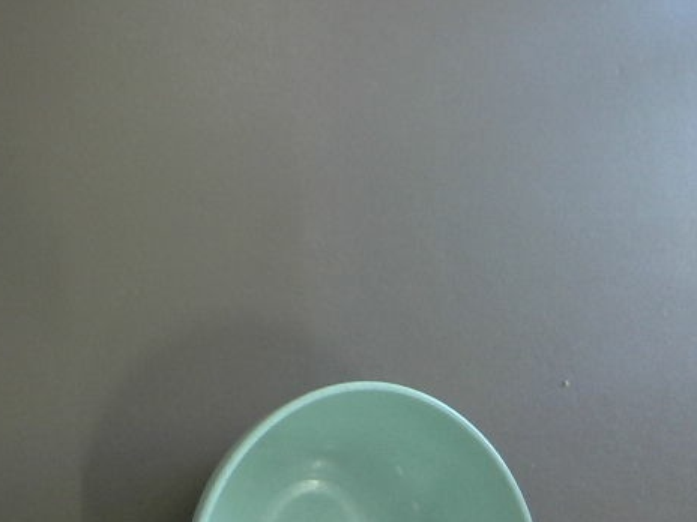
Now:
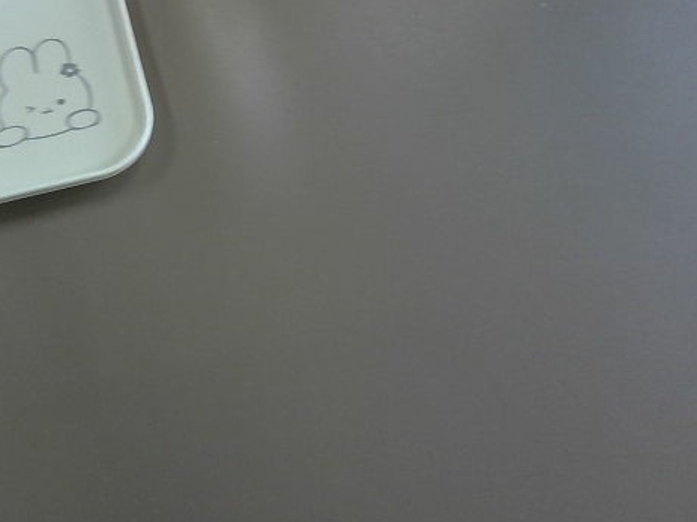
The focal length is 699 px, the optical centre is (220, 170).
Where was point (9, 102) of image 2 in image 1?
out of view
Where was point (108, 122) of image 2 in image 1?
out of view
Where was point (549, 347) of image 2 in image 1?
out of view
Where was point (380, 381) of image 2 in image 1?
out of view
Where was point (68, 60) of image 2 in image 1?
out of view
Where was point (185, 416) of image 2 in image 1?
out of view
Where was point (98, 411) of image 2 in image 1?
out of view
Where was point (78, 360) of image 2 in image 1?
out of view
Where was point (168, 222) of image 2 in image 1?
out of view
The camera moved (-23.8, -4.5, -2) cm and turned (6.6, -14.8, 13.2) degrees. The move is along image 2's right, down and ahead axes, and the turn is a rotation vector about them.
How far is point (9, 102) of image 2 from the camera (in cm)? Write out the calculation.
Same point in image 1: out of view, so can't triangulate
Estimated depth ≈ 39.3 cm
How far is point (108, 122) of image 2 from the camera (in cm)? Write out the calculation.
Same point in image 1: out of view, so can't triangulate
Estimated depth ≈ 38.5 cm
